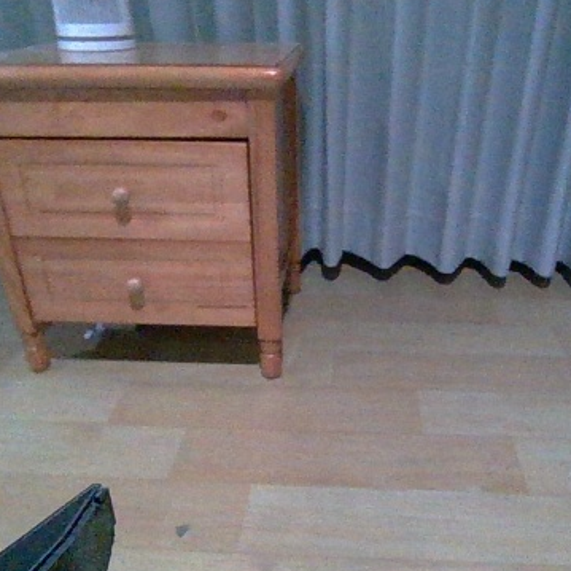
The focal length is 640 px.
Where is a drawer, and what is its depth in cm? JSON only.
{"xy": [67, 188], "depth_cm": 91.1}
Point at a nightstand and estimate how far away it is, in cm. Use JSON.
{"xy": [139, 170], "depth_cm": 89.2}
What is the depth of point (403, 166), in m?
1.110
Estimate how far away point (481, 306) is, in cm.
133.9
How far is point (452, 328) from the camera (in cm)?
126.9
